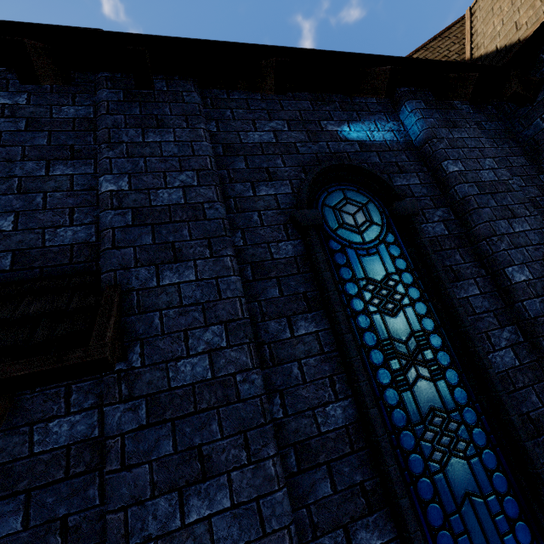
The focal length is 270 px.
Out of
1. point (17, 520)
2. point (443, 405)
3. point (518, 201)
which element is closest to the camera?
point (17, 520)

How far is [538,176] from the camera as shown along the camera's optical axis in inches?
160

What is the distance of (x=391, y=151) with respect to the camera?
11.9ft

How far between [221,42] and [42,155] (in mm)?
2117

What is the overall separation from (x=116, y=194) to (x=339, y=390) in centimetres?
250

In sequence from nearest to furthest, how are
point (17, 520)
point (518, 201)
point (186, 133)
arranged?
point (17, 520)
point (186, 133)
point (518, 201)

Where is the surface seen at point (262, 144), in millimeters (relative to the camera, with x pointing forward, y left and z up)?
(3193, 115, 1492)

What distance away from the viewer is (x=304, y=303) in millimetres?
2494

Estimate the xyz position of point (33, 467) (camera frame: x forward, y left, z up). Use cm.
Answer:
(169, 148, -121)

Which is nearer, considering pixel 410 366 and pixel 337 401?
pixel 337 401

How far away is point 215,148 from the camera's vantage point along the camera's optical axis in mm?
3029

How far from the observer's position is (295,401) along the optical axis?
2145 mm

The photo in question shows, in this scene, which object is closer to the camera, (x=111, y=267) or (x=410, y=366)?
(x=111, y=267)

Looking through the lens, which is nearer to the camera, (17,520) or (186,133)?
(17,520)

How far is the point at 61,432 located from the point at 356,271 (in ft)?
8.76

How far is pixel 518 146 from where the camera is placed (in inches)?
169

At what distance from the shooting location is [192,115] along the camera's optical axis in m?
2.87

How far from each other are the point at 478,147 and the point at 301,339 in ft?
12.0

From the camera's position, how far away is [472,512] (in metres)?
2.10

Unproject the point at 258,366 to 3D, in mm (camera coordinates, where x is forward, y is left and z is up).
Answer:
(2020, 98, -704)

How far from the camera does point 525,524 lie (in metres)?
2.15

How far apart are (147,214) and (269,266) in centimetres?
115

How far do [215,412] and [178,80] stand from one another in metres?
3.38
